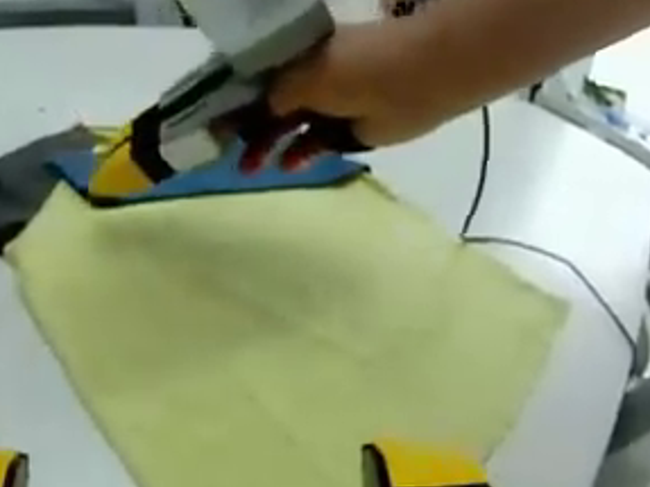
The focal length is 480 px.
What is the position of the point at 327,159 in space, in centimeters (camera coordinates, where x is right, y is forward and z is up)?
(0.4, 50.2, 8.7)

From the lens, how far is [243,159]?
0.304 meters

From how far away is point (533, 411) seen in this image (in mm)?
278

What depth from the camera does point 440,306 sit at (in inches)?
13.60

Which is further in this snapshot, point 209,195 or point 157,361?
point 209,195

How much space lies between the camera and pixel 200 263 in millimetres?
301

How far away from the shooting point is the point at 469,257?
0.428 m

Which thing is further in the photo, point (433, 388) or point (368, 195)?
point (368, 195)

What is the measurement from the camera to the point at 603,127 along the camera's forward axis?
2.776 metres

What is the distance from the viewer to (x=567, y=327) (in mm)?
378

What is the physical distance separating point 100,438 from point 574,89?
3.960m

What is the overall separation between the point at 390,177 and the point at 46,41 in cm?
70.6

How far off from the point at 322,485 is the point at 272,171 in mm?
314

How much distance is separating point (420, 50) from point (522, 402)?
0.716ft

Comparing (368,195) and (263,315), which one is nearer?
(263,315)

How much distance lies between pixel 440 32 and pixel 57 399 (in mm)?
260

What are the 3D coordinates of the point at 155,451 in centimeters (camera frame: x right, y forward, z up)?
(-6.8, 18.1, -8.9)

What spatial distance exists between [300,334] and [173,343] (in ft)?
0.245

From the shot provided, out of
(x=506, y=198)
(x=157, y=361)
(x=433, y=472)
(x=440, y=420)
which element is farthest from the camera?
(x=506, y=198)

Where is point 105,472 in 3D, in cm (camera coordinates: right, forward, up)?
(-8.4, 16.4, -9.4)

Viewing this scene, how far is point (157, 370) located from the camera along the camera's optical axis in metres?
0.218

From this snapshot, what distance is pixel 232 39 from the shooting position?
0.227 metres

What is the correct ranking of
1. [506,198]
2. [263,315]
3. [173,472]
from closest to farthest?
1. [173,472]
2. [263,315]
3. [506,198]
